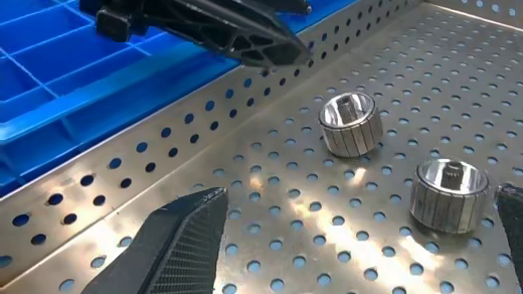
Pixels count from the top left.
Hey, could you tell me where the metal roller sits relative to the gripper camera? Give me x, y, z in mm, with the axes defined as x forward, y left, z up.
[256, -21, 24]
